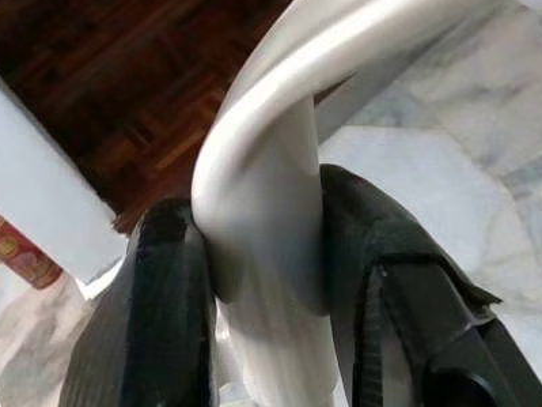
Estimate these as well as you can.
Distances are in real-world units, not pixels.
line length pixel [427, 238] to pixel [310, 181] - 0.02 meters
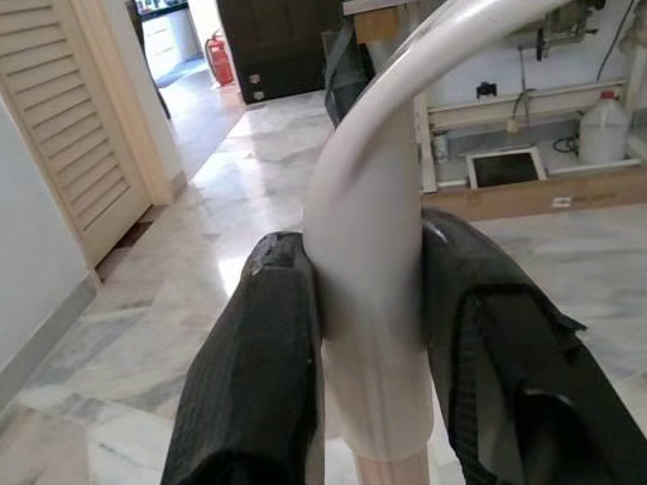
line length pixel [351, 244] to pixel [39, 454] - 1.24 meters
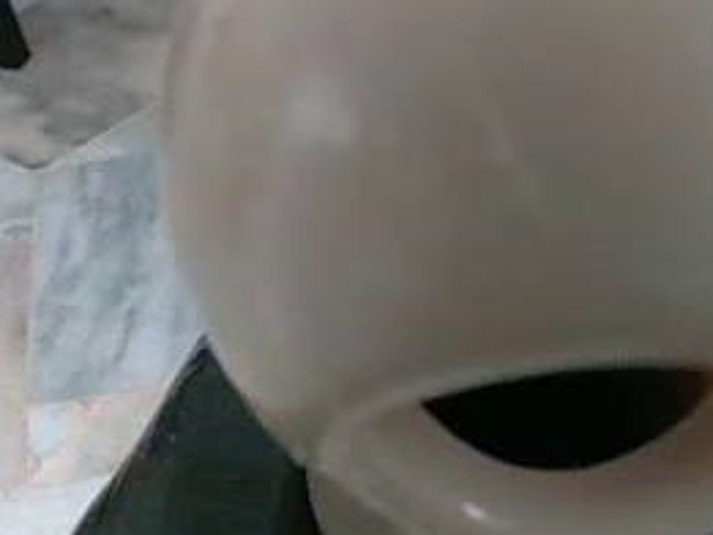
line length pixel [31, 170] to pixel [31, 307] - 0.19 meters
